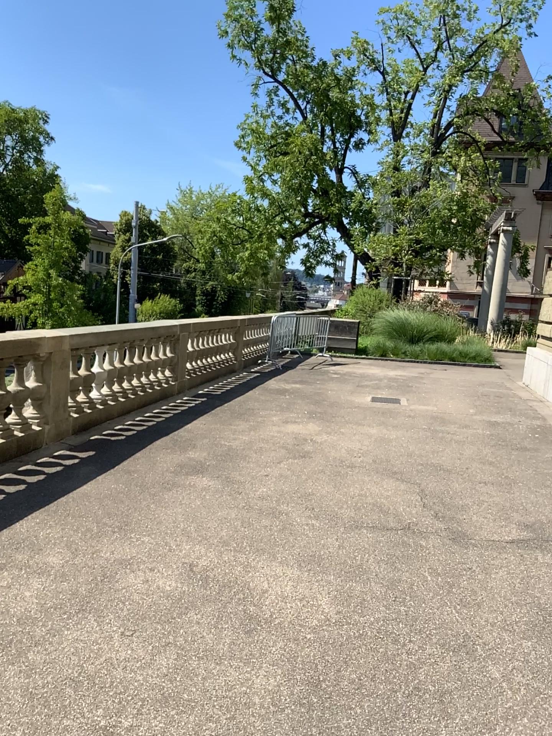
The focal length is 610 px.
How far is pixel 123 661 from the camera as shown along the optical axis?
256cm

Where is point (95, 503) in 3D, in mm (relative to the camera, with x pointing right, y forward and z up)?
(-1242, 4238, -988)

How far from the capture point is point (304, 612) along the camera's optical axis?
118 inches

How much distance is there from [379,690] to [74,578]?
170 cm

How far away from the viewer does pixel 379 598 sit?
3.15m

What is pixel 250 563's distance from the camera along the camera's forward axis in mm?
3568

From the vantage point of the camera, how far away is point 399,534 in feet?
12.9

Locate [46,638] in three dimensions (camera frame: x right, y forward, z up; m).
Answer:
(-1.02, 2.75, -1.24)

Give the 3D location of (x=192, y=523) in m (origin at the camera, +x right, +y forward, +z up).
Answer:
(-0.55, 4.14, -1.10)

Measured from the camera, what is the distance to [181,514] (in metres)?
4.25

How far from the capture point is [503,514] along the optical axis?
4.22 metres

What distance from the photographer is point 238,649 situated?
2668mm

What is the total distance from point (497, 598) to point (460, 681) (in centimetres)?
75

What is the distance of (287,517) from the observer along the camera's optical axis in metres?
4.31

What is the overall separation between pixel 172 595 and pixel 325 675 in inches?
39.0
